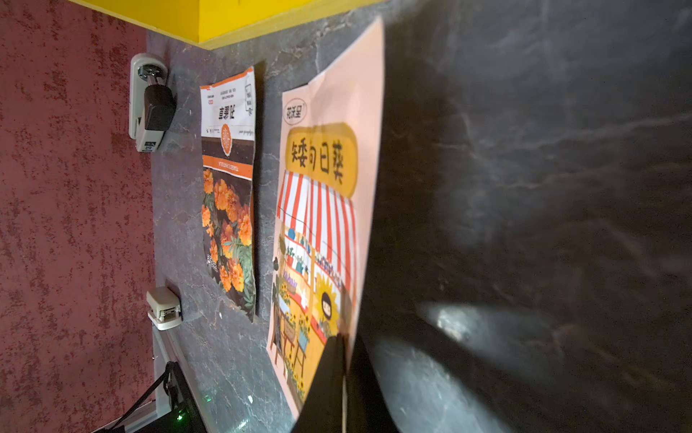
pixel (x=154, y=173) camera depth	431 mm
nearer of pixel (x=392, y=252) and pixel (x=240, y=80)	pixel (x=392, y=252)
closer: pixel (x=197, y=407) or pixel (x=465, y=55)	pixel (x=465, y=55)
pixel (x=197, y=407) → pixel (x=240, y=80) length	389 mm
